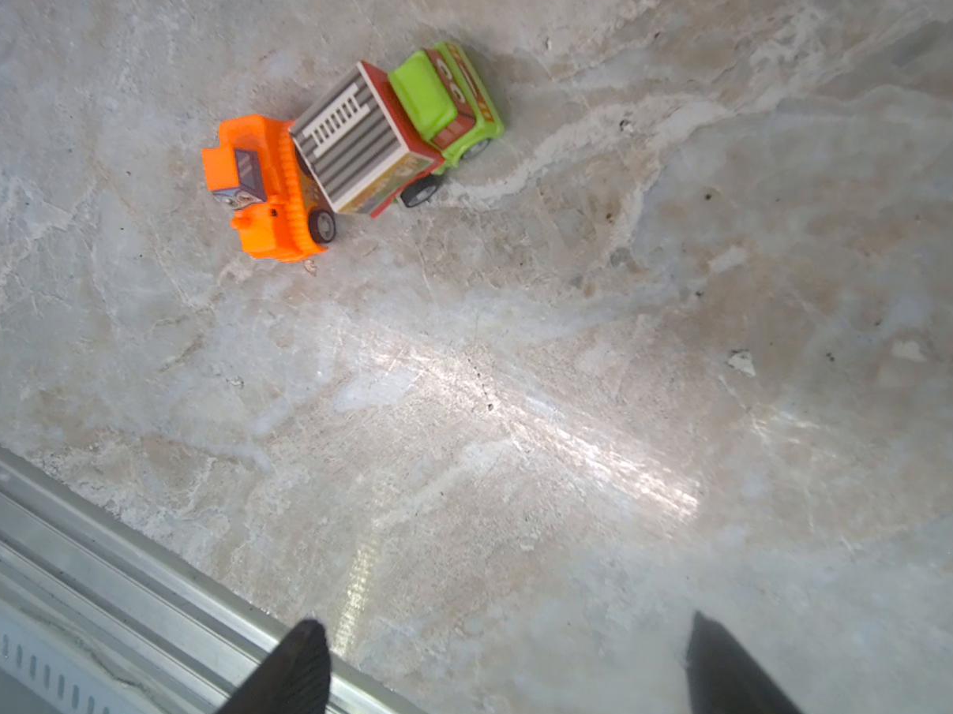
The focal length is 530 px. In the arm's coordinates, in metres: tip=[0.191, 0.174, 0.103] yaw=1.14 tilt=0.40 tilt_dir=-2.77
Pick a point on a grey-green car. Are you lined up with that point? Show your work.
Grey-green car: pixel (395, 128)
Where the gripper would land: (582, 450)
Offset right in the image ~ -0.046 m
Offset up in the image ~ 0.093 m
Image right, in the arm's axes = (cos(yaw), sin(yaw)) = (cos(1.14), sin(1.14)) = (0.418, 0.909)
Image up, in the arm's axes = (-sin(yaw), cos(yaw)) = (-0.909, 0.418)
Move = offset right * image right + offset up * image up = -0.046 * (0.418, 0.909) + 0.093 * (-0.909, 0.418) = (-0.104, -0.003) m
New position = tip + move = (0.191, 0.174) + (-0.104, -0.003) = (0.087, 0.171) m
Distance to move = sqrt((-0.104)**2 + (-0.003)**2) = 0.104 m
Lined up (within 0.02 m)? 0.104 >= 0.02, so no
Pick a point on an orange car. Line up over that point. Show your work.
Orange car: pixel (265, 191)
Where the gripper would land: (582, 450)
Offset right in the image ~ -0.100 m
Offset up in the image ~ 0.081 m
Image right, in the arm's axes = (cos(yaw), sin(yaw)) = (cos(1.14), sin(1.14)) = (0.418, 0.909)
Image up, in the arm's axes = (-sin(yaw), cos(yaw)) = (-0.909, 0.418)
Move = offset right * image right + offset up * image up = -0.100 * (0.418, 0.909) + 0.081 * (-0.909, 0.418) = (-0.115, -0.057) m
New position = tip + move = (0.191, 0.174) + (-0.115, -0.057) = (0.076, 0.117) m
Distance to move = sqrt((-0.115)**2 + (-0.057)**2) = 0.128 m
Lined up before the move (within 0.02 m)? 0.128 >= 0.02, so no
